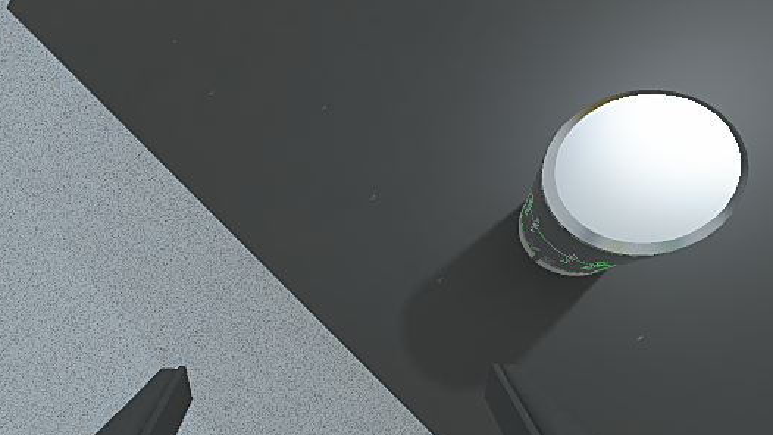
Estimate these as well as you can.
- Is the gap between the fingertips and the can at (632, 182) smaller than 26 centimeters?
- Yes
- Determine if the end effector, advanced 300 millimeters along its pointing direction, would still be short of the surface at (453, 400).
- No
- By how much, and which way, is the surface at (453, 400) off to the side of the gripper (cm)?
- 8.3 centimeters to the right, approximately.
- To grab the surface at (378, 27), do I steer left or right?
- I'm going with right.
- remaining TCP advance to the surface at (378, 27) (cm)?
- Roughly 29.5 centimeters ahead of the tips.
